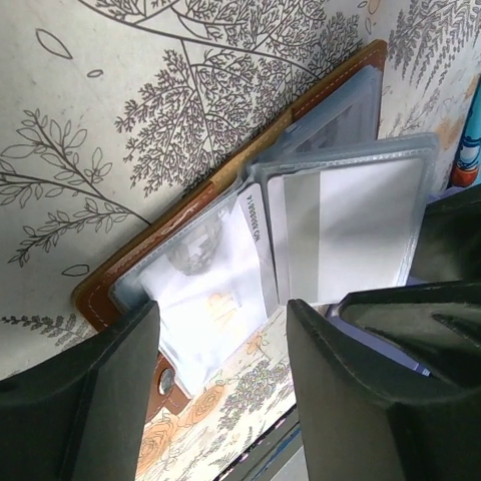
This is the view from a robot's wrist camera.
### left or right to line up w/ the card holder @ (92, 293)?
left

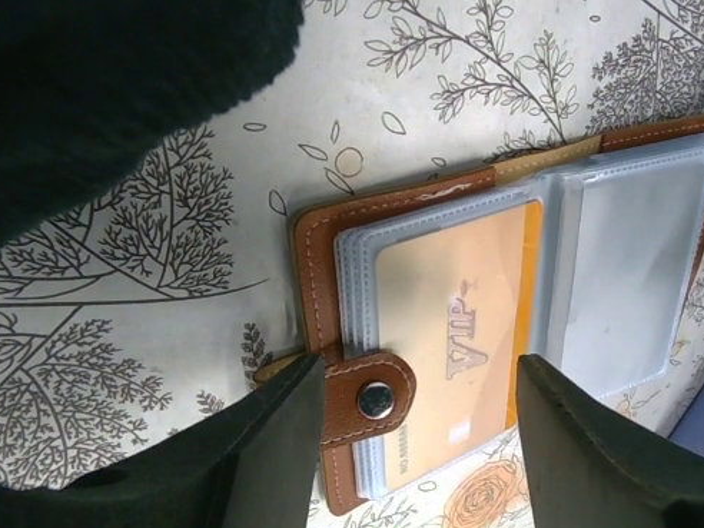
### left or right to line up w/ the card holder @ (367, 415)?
left

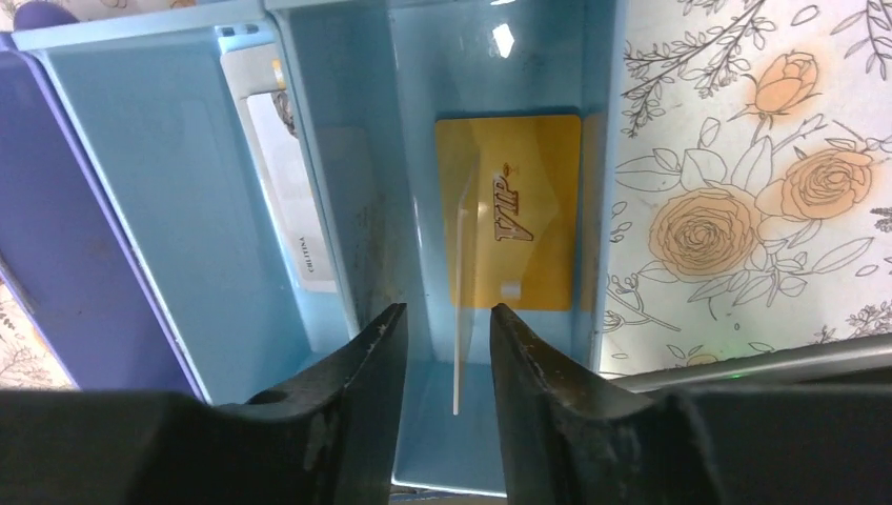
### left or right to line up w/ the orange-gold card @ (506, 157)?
right

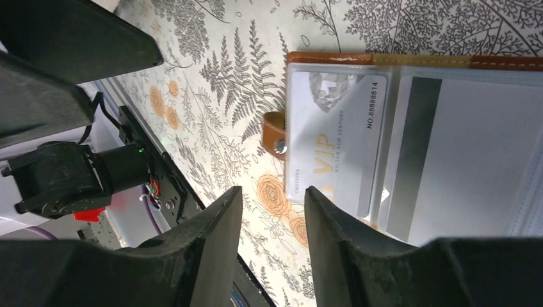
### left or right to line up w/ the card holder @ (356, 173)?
right

